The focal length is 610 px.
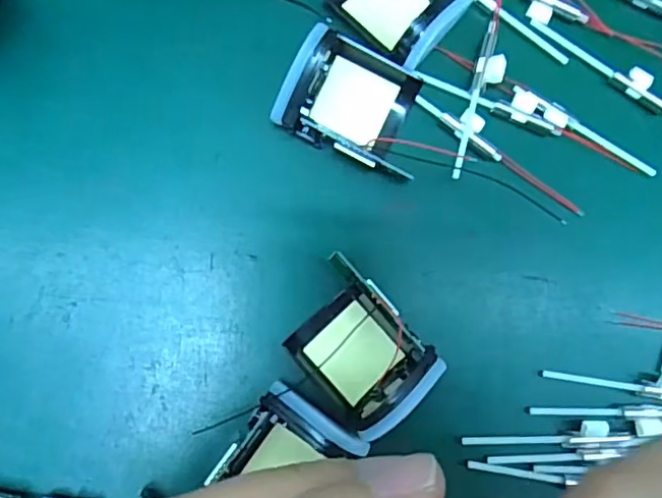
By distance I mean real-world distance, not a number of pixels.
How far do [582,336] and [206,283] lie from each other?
13.4cm

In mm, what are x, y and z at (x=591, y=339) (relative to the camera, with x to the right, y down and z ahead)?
(93, 32, 218)

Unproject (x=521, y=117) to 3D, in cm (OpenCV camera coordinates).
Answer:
(6.8, -4.7, 21.9)

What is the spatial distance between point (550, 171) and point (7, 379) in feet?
0.653

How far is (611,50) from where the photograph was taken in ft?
0.749

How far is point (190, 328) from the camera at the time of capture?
0.671 feet

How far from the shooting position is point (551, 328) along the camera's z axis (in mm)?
216

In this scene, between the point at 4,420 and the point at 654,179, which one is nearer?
the point at 4,420

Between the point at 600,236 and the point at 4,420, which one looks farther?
the point at 600,236

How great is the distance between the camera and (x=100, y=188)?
0.210 meters

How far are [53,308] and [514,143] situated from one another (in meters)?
0.169

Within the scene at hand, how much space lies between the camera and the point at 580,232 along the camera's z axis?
220mm

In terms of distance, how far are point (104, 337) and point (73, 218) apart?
0.137ft

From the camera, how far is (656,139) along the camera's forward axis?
0.225m

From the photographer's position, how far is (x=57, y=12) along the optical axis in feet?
0.695

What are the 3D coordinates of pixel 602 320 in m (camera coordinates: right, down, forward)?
(0.098, 0.026, 0.219)

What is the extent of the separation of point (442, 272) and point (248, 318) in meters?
0.070

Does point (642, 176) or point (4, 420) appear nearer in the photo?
point (4, 420)

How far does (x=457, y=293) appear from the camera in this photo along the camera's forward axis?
0.710ft

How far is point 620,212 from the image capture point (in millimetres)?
223

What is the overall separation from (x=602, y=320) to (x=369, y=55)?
0.126 m
